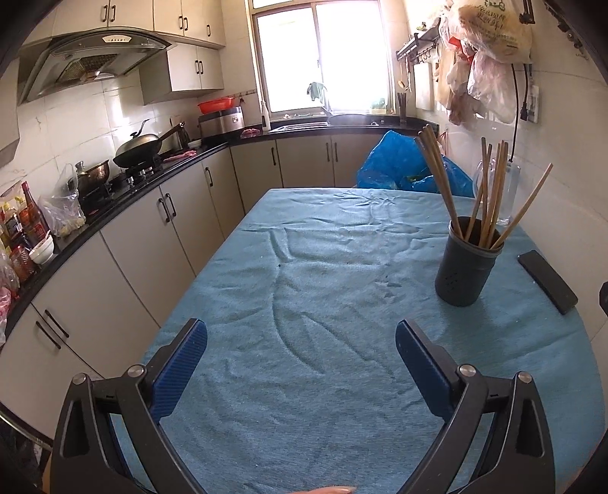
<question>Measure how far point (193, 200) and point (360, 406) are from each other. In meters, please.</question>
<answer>1.290</answer>
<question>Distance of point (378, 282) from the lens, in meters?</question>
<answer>0.324</answer>
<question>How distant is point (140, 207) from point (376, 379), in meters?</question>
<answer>1.038</answer>
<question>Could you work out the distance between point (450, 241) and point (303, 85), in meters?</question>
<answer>2.058</answer>
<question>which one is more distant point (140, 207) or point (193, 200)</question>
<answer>point (193, 200)</answer>
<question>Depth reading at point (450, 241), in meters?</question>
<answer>0.249</answer>
